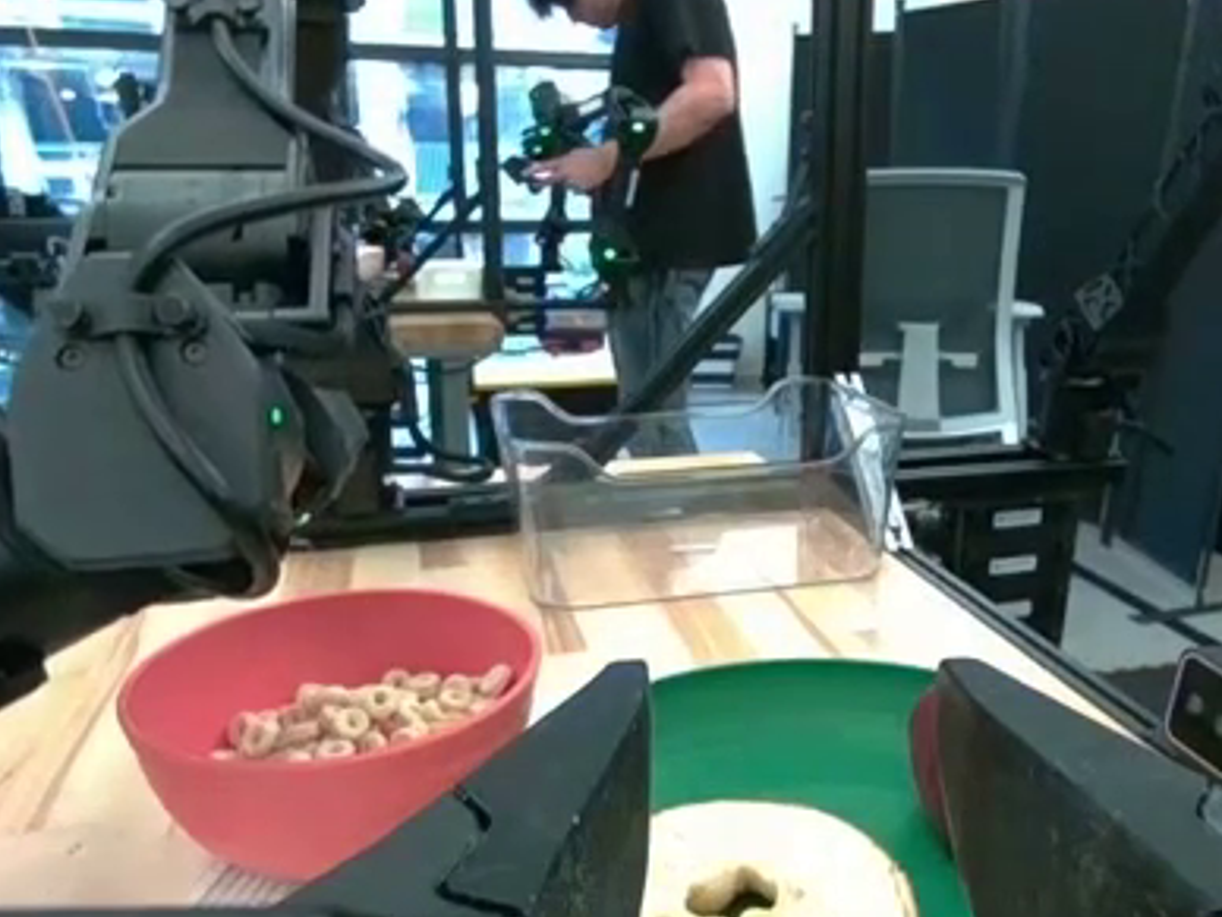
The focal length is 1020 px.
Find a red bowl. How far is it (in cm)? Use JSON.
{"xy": [285, 817], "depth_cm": 32.7}
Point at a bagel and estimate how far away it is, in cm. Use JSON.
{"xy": [779, 902], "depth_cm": 32.5}
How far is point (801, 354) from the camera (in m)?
0.847
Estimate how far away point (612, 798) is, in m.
0.080
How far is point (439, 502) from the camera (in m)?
0.787
